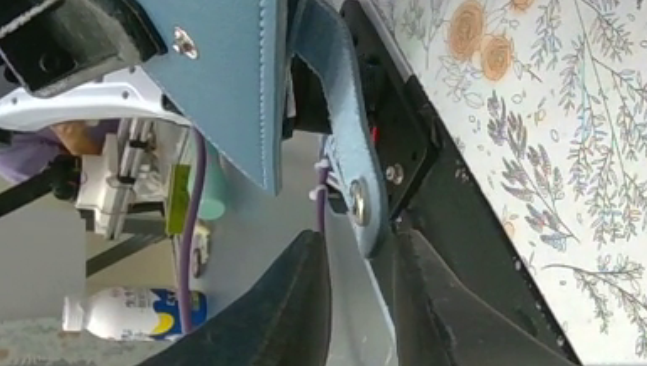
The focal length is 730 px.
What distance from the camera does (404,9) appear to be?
0.531 m

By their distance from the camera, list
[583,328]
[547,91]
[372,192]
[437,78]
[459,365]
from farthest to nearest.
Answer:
[437,78], [547,91], [583,328], [372,192], [459,365]

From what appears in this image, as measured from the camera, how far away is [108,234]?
154.2 cm

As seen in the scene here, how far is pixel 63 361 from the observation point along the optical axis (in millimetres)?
2335

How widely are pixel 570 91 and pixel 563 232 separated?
7.2 centimetres

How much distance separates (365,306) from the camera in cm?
53.7

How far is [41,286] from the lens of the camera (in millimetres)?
2484

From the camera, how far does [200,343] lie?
88 mm

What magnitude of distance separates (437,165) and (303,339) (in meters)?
0.379

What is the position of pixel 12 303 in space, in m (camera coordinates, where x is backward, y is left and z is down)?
(-2.418, 1.000, 0.385)

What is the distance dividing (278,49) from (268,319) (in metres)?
0.058

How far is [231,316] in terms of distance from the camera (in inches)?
3.80

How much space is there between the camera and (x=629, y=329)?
1.045ft

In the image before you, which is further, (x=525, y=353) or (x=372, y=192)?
(x=372, y=192)

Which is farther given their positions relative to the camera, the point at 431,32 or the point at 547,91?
the point at 431,32

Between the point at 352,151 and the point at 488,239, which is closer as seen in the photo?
the point at 352,151

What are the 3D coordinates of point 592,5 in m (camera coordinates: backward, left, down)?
(-0.355, -0.136, -0.089)

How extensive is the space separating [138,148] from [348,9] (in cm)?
90.9

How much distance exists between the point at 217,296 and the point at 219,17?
755mm

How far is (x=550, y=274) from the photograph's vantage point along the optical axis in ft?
1.200

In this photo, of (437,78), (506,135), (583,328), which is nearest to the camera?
(583,328)

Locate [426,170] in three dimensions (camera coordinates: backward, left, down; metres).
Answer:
(-0.479, -0.068, -0.009)

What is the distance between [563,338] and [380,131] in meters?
0.224
